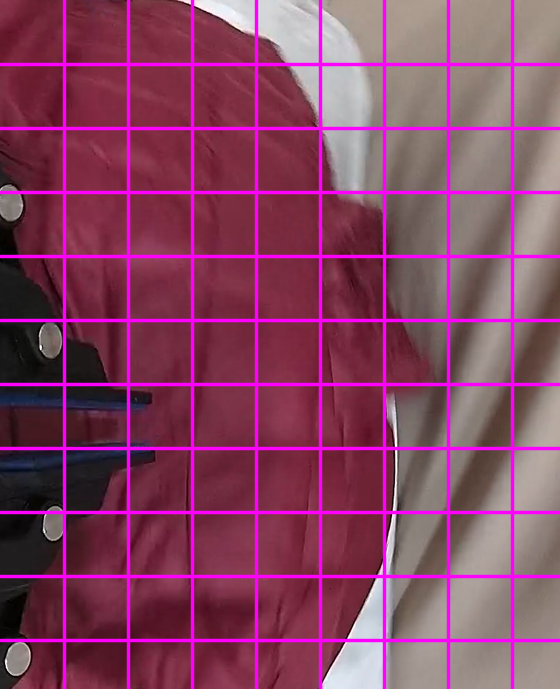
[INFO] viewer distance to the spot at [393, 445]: 11.2 in
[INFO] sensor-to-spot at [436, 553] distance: 10.1 in
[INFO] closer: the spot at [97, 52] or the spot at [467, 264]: the spot at [97, 52]
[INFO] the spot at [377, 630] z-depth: 9.8 in
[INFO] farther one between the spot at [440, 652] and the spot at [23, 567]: the spot at [440, 652]
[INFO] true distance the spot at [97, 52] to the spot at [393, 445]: 12.8 in
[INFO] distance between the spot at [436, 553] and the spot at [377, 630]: 2.7 in
